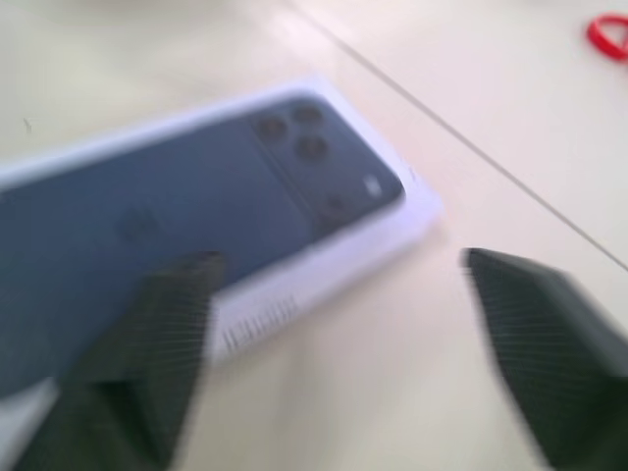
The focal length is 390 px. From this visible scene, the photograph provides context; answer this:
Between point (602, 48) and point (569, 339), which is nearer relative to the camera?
point (569, 339)

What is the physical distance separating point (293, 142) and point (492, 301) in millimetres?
106

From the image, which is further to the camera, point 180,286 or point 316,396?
point 316,396

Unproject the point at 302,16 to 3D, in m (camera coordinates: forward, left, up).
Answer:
(0.289, 0.005, 0.165)

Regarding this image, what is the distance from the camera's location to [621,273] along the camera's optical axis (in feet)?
0.640

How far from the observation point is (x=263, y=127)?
169mm

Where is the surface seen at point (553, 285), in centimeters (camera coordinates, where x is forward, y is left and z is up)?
(7.2, -4.6, -0.9)

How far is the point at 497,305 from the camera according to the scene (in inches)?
3.43

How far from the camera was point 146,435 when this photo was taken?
0.204 feet

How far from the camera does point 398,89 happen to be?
0.831ft

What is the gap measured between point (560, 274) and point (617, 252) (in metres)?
0.172

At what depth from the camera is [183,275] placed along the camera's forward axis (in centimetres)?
7.8

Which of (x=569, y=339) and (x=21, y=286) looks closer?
(x=569, y=339)

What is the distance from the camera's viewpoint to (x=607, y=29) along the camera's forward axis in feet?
1.108

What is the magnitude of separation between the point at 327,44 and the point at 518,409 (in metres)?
0.261

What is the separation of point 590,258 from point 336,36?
8.54 inches

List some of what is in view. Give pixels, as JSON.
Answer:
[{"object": "lid", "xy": [196, 207]}]

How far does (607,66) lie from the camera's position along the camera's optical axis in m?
0.312
